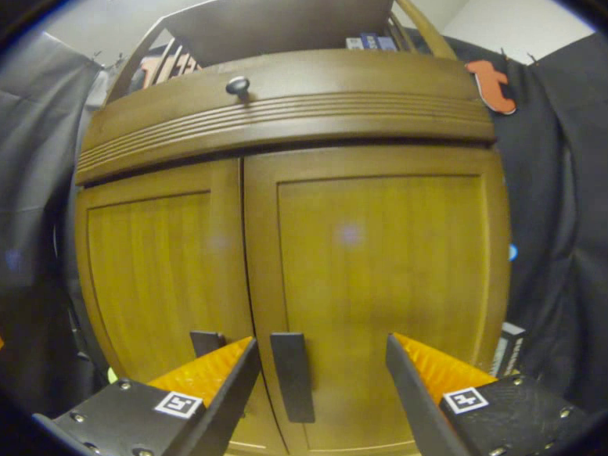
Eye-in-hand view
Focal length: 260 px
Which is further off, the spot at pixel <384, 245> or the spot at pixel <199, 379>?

spot at pixel <384, 245>

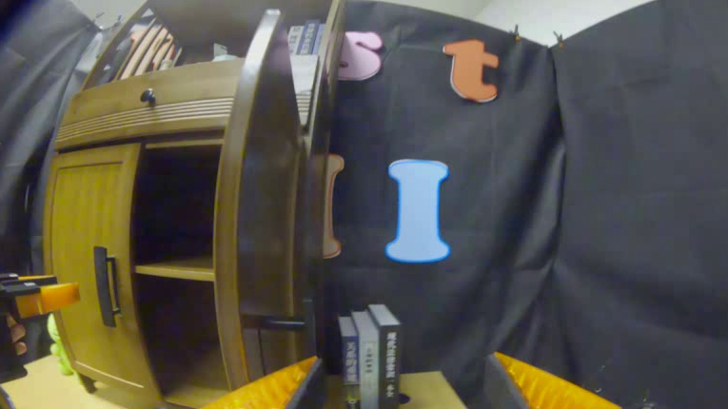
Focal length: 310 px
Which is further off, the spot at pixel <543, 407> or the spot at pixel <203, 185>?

spot at pixel <203, 185>

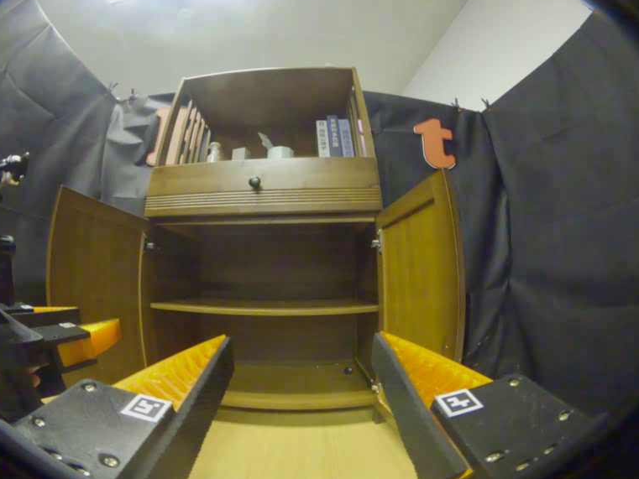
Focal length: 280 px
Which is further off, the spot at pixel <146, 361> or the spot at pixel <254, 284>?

spot at pixel <254, 284>

